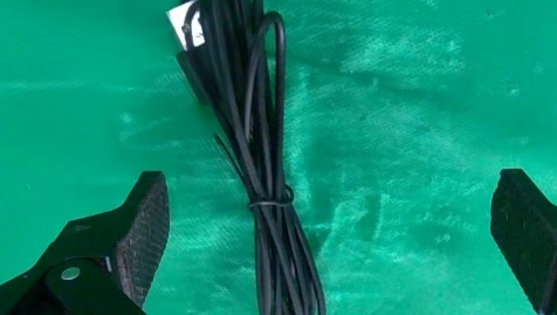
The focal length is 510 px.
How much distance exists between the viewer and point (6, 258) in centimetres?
19.2

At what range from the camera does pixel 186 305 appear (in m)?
0.202

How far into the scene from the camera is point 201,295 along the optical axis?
0.659 feet

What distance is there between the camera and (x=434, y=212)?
0.637 feet
